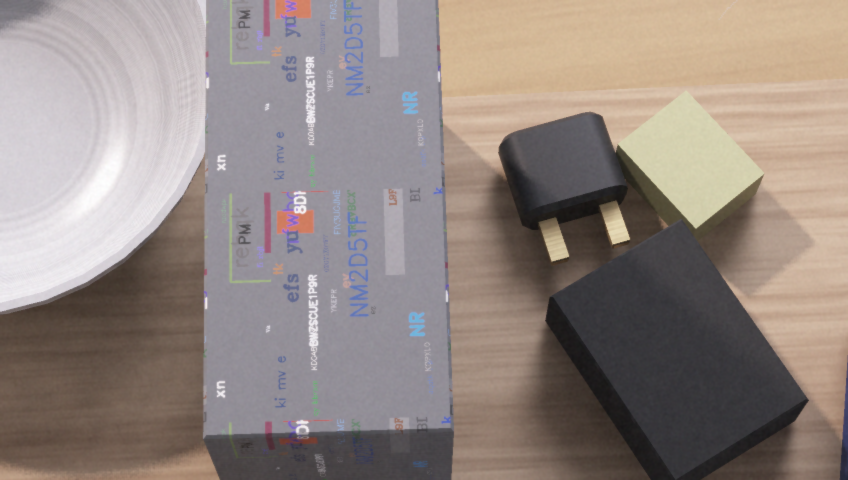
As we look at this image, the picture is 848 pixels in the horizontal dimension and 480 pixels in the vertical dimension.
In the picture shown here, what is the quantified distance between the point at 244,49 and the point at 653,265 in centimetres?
21.5

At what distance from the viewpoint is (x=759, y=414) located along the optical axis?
2.189 ft

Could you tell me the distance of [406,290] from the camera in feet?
1.62

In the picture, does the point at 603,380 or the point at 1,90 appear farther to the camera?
the point at 1,90

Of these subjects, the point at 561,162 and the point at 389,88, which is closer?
the point at 389,88

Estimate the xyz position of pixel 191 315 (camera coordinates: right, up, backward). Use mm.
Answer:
(-80, -26, -708)

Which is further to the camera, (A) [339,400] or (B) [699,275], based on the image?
(B) [699,275]

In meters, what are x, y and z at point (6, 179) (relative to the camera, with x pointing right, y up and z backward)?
(-0.147, 0.021, -0.721)

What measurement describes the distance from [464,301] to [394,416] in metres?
0.23

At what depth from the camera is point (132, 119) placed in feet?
2.38

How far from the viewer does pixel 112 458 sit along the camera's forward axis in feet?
2.27

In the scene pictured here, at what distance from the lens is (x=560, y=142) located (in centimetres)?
70.9

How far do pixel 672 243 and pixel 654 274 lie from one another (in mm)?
13

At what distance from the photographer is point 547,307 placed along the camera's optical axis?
709 millimetres

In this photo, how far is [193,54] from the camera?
711mm

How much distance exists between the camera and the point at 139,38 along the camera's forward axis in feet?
2.40

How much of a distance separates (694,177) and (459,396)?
0.362ft
